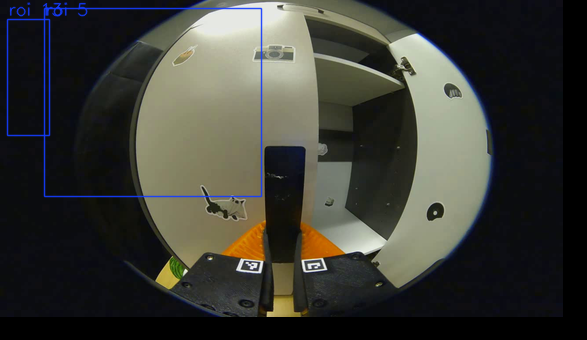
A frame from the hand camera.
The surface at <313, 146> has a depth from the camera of 5.6 inches.
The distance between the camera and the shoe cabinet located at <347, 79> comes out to 8.9 inches.
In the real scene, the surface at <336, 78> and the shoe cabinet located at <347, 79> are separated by 0.9 inches, point to point.
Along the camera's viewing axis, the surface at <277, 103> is 5.2 inches out.
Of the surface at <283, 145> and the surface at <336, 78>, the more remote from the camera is the surface at <336, 78>.
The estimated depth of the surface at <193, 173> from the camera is 5.2 inches.
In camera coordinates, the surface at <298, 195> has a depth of 4.2 inches.
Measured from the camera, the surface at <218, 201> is 5.5 inches away.
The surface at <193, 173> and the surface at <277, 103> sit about 4.9 inches from each other.
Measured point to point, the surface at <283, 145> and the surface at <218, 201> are 4.0 inches apart.
